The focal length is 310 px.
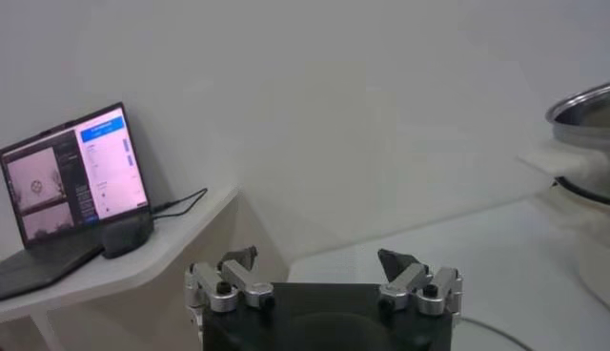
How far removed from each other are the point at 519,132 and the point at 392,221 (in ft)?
0.988

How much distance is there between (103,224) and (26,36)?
434mm

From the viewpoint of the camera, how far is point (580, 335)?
33.9 centimetres

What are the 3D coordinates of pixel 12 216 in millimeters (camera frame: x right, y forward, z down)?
(-733, 775, 100)

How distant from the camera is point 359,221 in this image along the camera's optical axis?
2.253 feet

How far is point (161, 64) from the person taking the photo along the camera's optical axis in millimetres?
649

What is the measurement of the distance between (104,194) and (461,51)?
2.572 ft

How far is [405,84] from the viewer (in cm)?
60.1

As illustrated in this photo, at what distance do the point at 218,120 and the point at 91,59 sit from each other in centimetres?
30.3

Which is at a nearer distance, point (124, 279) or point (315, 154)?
point (124, 279)

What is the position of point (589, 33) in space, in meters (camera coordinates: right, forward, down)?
(0.492, 0.541, -0.248)

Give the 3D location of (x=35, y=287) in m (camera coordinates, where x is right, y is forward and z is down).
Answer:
(-0.380, 0.435, 0.155)

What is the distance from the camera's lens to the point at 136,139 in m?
0.704

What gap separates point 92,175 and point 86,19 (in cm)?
32.4

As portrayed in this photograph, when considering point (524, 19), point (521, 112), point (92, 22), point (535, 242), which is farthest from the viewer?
point (92, 22)

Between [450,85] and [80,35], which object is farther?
[80,35]

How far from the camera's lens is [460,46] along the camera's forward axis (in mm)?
571

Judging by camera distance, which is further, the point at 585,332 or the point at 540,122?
the point at 540,122

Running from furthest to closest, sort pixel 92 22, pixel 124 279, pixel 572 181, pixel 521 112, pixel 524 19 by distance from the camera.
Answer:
1. pixel 92 22
2. pixel 521 112
3. pixel 524 19
4. pixel 124 279
5. pixel 572 181

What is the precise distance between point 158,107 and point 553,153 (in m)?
0.687

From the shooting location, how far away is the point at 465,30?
1.849ft

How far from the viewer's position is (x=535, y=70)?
1.860 feet

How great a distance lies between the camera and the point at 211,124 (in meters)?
0.671
